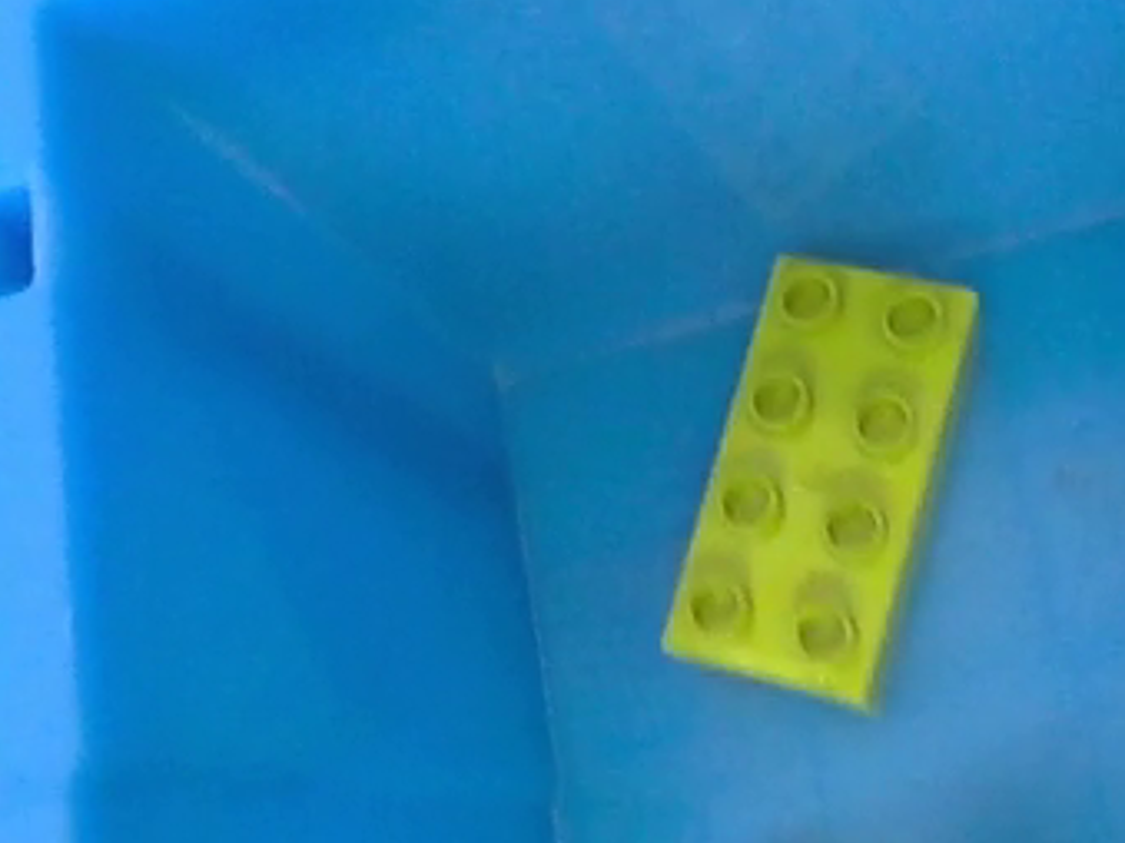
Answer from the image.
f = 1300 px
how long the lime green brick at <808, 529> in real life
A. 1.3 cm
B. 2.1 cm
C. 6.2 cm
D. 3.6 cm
C
